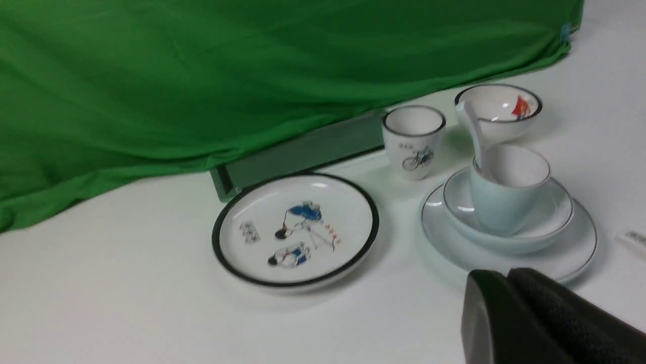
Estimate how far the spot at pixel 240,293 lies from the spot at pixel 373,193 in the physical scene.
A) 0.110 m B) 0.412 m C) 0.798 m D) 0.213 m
D
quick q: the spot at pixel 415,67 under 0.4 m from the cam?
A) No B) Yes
A
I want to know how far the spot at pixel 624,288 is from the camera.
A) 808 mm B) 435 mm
B
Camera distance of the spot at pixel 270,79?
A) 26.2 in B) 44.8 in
A
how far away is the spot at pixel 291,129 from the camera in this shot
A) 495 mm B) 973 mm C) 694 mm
C
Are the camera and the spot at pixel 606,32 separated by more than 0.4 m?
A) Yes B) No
A
